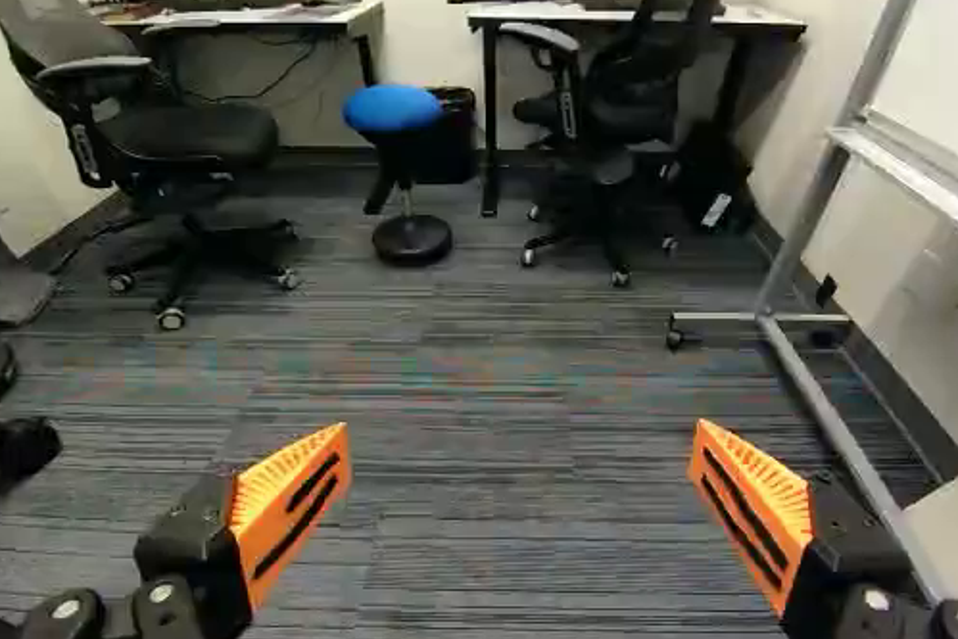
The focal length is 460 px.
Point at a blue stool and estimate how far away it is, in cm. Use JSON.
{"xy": [392, 118], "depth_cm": 139.5}
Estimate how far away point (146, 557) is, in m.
0.11
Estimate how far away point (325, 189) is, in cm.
233.0
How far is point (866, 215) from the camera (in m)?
1.34
